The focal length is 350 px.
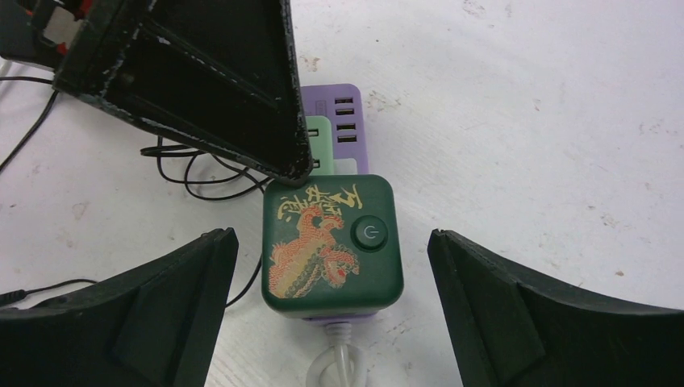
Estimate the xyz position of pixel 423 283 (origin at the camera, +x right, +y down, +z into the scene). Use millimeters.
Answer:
(53, 58, 223)

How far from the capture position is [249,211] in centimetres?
24.4

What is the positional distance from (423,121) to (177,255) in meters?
0.21

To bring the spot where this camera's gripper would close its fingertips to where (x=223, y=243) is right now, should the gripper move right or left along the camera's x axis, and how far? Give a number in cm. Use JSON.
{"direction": "left", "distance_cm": 4.2}

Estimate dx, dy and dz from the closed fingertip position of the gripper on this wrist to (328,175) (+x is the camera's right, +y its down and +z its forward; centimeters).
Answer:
(-0.2, -2.7, 1.9)

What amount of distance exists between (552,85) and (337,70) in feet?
0.58

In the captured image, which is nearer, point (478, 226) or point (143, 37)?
point (143, 37)

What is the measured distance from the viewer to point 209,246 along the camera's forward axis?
0.399 feet

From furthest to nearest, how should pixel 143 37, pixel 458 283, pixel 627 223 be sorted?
pixel 627 223 > pixel 458 283 > pixel 143 37

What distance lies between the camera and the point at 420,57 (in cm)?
29.8

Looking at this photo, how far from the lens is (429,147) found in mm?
262

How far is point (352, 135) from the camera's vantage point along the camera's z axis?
0.23 meters

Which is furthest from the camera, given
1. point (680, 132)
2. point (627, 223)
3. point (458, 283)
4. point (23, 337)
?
point (680, 132)

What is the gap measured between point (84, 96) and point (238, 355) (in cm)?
17.1

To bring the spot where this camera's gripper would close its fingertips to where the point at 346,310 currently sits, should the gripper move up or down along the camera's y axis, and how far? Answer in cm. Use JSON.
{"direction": "down", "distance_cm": 2.9}

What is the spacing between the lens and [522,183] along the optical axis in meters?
0.25

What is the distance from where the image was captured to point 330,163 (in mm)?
172

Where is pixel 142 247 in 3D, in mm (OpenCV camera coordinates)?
(-133, 37, 235)

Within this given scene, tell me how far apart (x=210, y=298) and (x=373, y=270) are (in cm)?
6.0

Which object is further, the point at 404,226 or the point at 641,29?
the point at 641,29

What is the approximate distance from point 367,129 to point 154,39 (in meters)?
0.19

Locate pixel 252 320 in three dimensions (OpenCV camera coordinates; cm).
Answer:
(-5.4, 7.9, 21.5)

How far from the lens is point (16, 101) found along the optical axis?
0.28m

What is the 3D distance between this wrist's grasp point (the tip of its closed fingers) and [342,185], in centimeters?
2.2

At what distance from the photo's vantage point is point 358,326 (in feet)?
0.70

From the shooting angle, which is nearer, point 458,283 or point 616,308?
point 616,308

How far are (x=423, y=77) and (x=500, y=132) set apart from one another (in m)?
0.08
